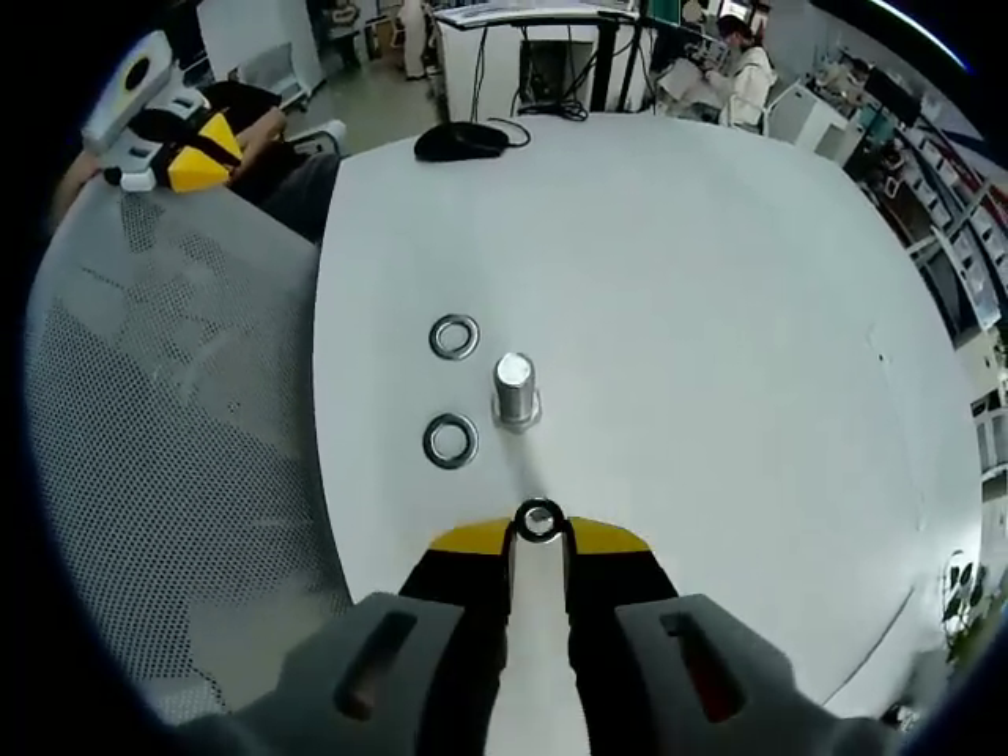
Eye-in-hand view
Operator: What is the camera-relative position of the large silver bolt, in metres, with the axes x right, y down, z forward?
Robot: (-0.006, 0.014, 0.169)
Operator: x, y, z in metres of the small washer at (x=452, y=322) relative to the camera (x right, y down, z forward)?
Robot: (-0.055, -0.039, 0.238)
